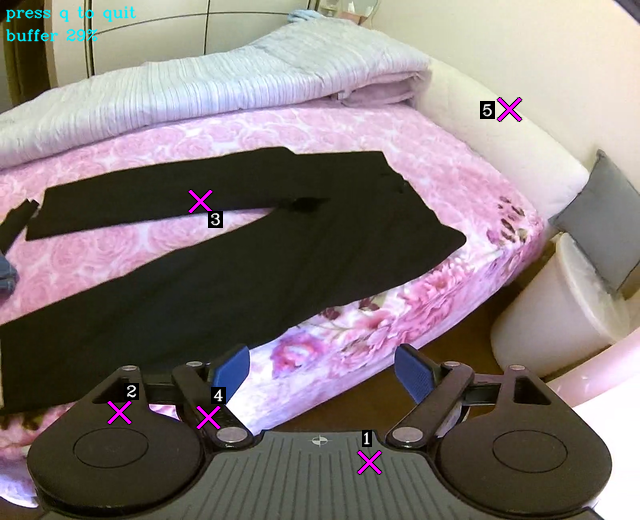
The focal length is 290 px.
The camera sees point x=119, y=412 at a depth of 61 millimeters.
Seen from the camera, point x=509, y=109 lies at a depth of 792 millimeters.
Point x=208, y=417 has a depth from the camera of 66 millimeters.
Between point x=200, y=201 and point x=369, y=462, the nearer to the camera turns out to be point x=369, y=462.
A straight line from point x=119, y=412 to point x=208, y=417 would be 24 millimeters long.
